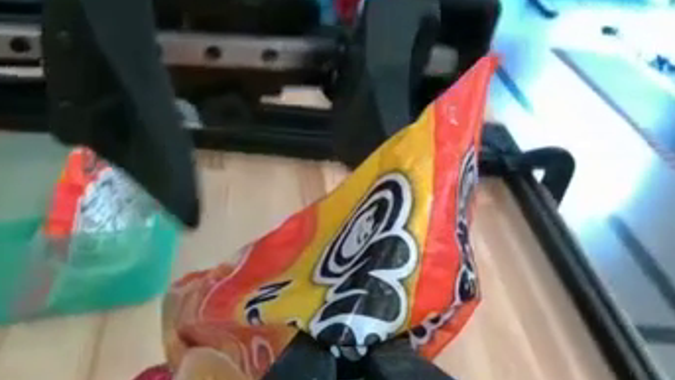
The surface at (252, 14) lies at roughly 21.5 centimetres from the camera.
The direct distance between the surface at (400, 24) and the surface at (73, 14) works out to 9.9 centimetres.
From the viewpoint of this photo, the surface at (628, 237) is 232.9 centimetres away.
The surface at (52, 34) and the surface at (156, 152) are 5.2 centimetres apart.
